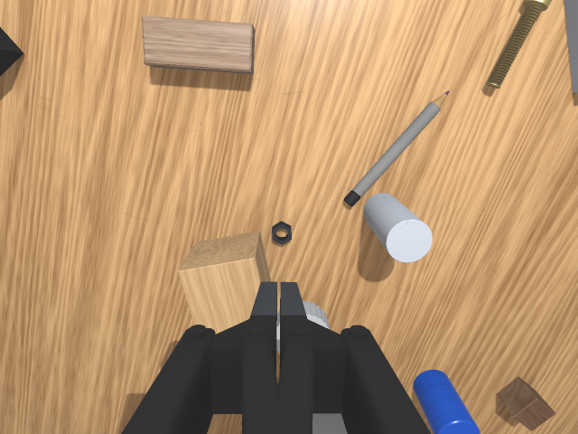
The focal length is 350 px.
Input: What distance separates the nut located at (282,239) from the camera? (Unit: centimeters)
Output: ~23.9 cm
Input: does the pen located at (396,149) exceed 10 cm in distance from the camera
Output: Yes
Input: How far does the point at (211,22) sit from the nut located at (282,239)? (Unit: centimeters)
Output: ~13.3 cm
